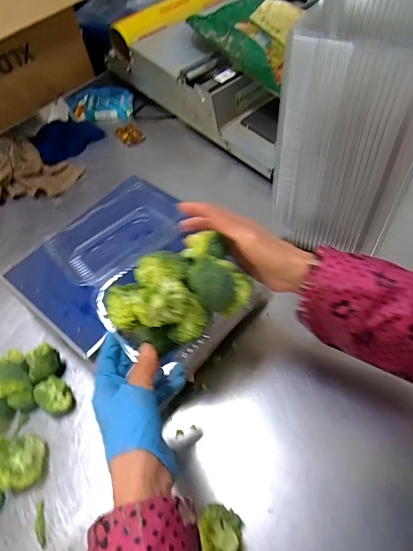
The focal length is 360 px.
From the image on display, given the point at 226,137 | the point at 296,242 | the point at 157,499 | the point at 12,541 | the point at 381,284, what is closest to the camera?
the point at 157,499

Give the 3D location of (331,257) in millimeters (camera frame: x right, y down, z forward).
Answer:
(132, -19, 387)

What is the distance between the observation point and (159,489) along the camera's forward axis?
0.283 metres

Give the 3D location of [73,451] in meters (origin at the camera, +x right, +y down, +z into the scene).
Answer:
(-0.182, 0.240, 0.493)

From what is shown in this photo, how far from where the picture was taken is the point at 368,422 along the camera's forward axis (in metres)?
0.487

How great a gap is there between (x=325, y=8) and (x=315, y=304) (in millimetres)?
405

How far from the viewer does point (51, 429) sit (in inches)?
20.03

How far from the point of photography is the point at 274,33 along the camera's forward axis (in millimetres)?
832

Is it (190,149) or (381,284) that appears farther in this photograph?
(190,149)

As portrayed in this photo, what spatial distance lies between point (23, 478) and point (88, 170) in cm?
61.2

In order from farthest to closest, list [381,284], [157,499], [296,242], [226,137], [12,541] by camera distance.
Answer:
[226,137] > [296,242] > [12,541] > [381,284] > [157,499]

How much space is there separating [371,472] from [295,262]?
29.0 cm

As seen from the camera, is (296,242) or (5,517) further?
(296,242)

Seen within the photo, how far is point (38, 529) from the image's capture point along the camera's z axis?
43.6 centimetres

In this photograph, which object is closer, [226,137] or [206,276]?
[206,276]

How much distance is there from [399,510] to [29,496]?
17.79 inches

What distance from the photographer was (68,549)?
421 millimetres

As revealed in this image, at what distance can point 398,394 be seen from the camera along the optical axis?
0.517 metres

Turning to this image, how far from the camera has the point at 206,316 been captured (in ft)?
1.341

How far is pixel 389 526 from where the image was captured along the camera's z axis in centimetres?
41.6

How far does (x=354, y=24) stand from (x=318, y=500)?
633 millimetres

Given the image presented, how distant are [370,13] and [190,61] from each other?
0.429m

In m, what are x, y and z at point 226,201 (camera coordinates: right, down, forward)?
(0.046, -0.175, 0.860)
